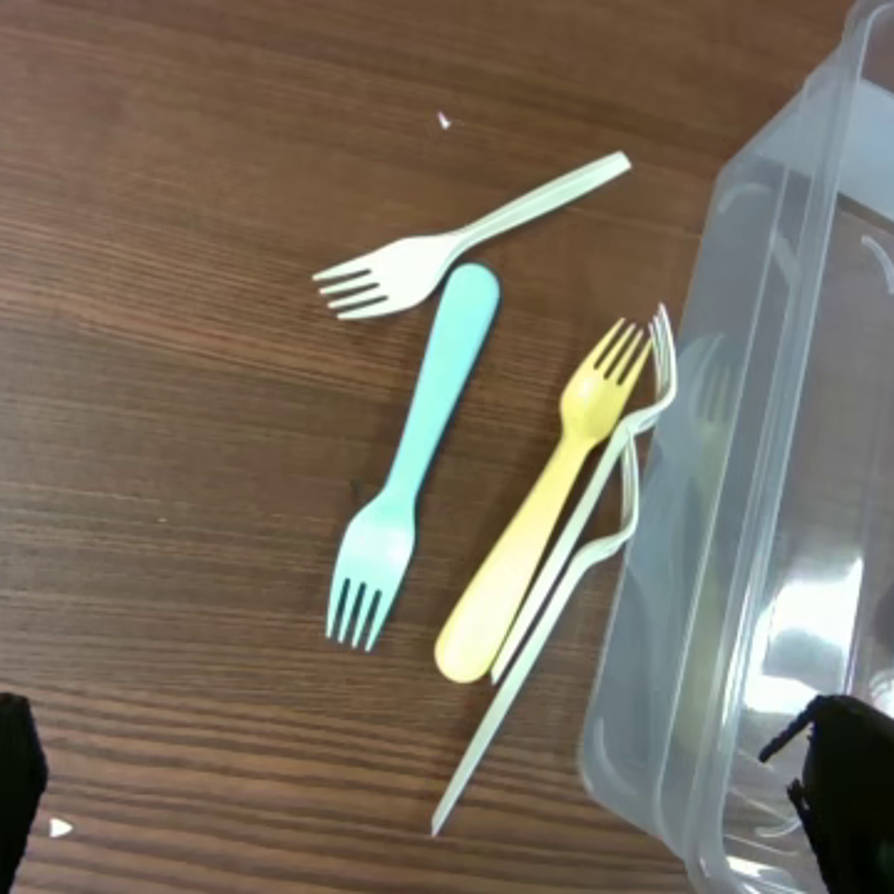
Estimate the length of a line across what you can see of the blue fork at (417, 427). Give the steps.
True size ≈ 15.5 cm
Edge pixels: (344, 641), (474, 265)
Apparent size = √((474 − 344)² + (641 − 265)²) = 398 px
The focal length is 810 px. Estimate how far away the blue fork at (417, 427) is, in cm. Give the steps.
Distance from the camera = focal length × true size ÷ apparent size = 810 × 15.5 ÷ 398 = 31.5 cm
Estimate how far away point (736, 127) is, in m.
0.388
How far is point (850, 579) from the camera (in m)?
0.347
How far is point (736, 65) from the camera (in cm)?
39.4
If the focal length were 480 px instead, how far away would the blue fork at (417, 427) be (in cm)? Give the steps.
Distance from the camera = focal length × true size ÷ apparent size = 480 × 15.5 ÷ 398 = 18.7 cm
